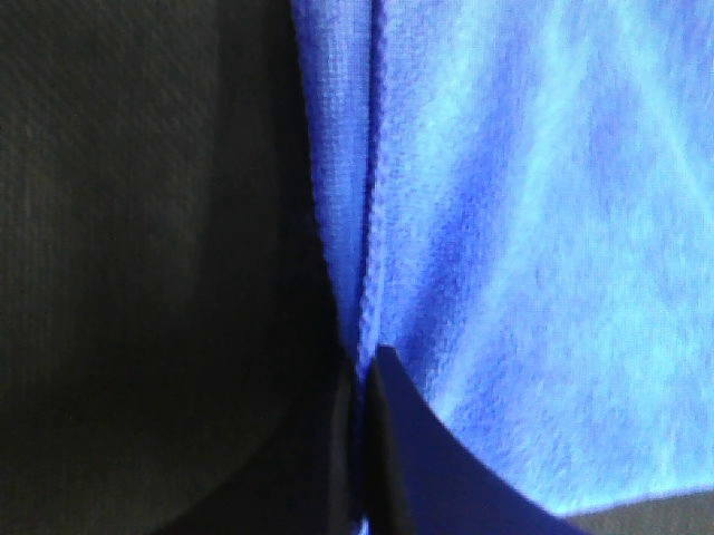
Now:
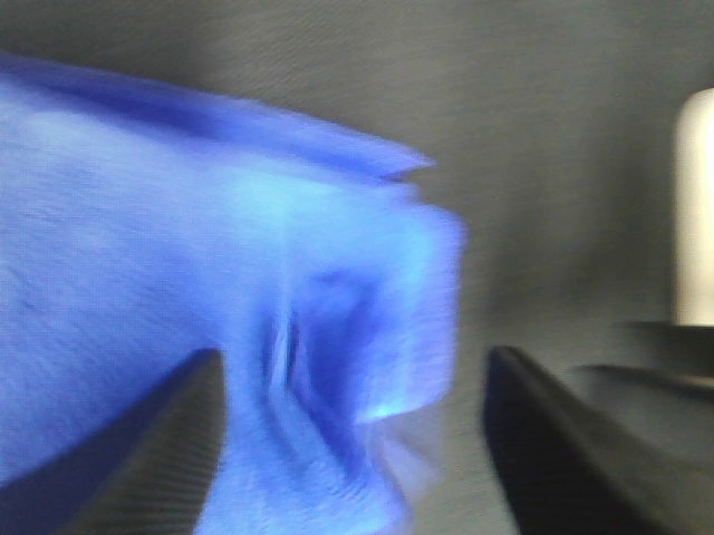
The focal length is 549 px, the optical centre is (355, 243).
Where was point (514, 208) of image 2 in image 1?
out of view
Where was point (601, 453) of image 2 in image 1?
on the gripper
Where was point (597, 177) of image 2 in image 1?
out of view
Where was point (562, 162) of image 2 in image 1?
out of view
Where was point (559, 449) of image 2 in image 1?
on the gripper
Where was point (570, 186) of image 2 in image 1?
out of view
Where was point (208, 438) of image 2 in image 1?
on the gripper
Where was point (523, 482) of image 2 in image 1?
on the gripper
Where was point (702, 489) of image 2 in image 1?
on the gripper
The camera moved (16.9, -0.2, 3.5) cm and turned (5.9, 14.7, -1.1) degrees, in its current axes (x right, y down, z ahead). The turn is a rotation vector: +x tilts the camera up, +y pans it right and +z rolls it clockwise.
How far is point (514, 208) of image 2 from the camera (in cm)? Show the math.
Same point in image 1: out of view, so can't triangulate
Depth ≈ 27.9 cm
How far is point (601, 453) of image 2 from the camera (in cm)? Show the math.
Same point in image 1: it moves with the camera, so can't triangulate
Depth ≈ 7.8 cm
